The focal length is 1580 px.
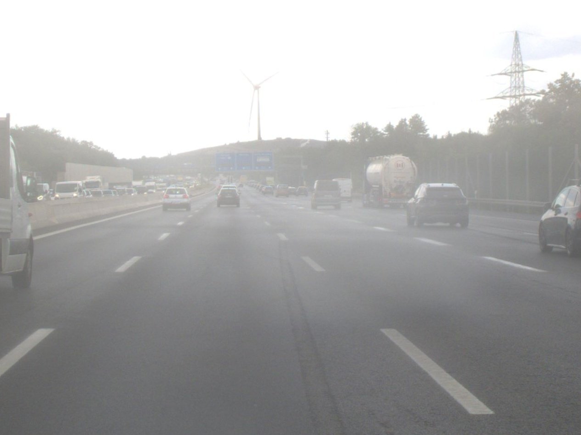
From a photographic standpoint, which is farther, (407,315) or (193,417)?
(407,315)

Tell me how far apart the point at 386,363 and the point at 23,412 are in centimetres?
391

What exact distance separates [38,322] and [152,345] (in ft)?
9.91

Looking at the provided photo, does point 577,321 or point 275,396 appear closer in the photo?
point 275,396

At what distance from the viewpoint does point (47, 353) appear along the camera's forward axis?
14.3 metres

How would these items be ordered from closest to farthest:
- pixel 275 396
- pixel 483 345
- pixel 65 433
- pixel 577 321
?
pixel 65 433 < pixel 275 396 < pixel 483 345 < pixel 577 321

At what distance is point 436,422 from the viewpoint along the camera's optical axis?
10.2 meters

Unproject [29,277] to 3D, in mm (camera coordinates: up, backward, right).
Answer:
(-805, -21115, -3513)

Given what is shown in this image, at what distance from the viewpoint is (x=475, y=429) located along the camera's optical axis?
10.1 m

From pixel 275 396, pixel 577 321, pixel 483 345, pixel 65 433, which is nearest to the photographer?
pixel 65 433

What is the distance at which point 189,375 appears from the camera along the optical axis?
12.6 m

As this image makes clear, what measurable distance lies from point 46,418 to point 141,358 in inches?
140

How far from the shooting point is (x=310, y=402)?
11228 millimetres

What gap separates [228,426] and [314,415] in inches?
30.8

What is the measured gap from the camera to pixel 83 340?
1537 cm

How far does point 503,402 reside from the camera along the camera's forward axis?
11175 millimetres

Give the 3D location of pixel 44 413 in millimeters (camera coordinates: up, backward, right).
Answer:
(-1307, -10555, -1650)

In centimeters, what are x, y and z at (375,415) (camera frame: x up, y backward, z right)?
(-132, -1059, 57)

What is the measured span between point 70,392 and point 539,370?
162 inches

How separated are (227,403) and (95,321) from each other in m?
6.54

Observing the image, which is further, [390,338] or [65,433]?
[390,338]

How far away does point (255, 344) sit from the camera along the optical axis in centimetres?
1527

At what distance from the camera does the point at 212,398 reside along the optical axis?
11.3 meters
